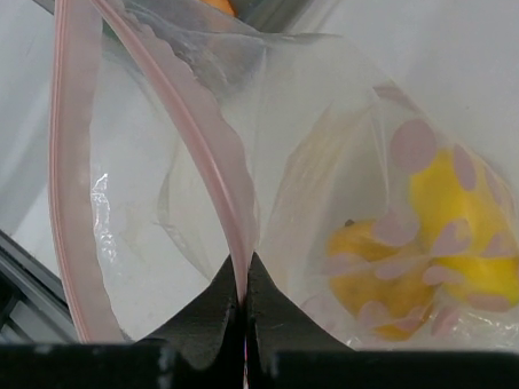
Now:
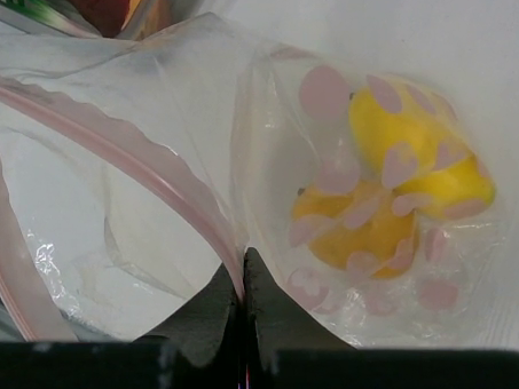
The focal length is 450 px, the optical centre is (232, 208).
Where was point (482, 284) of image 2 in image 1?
hidden
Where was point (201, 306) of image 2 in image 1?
on the gripper
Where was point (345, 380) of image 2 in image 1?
on the gripper
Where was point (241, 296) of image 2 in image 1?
on the gripper
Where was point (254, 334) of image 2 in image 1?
on the gripper
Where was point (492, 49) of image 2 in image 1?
out of view
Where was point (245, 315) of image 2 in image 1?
on the gripper
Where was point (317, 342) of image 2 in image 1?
on the gripper
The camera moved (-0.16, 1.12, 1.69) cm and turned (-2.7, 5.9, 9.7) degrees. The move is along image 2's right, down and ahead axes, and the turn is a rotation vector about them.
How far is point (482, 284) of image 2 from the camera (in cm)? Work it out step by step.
Same point in image 1: hidden, so can't triangulate
Estimated depth ≈ 31.6 cm
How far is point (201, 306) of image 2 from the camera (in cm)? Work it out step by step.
Same point in image 1: it moves with the camera, so can't triangulate
Estimated depth ≈ 10.5 cm
